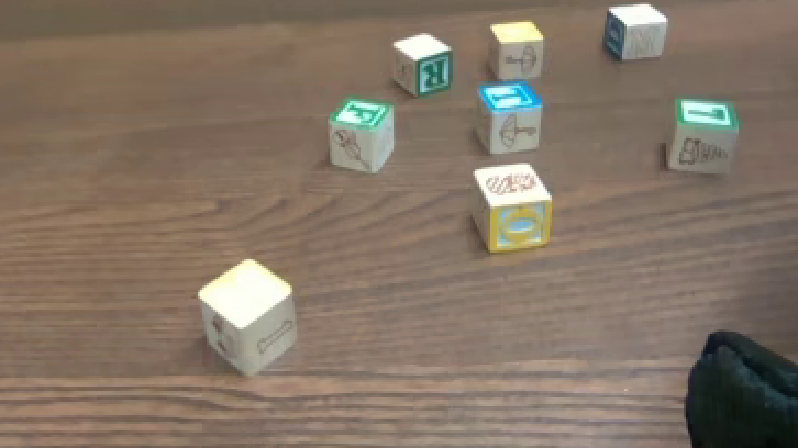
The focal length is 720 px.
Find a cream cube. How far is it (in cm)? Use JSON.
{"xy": [247, 299], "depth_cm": 29.6}
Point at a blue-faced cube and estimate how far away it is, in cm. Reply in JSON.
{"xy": [511, 104], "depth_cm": 41.6}
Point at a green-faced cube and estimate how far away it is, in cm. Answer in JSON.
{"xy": [706, 117], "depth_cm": 38.5}
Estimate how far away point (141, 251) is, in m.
0.377
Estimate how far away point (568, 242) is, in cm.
35.6
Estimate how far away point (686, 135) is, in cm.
38.7
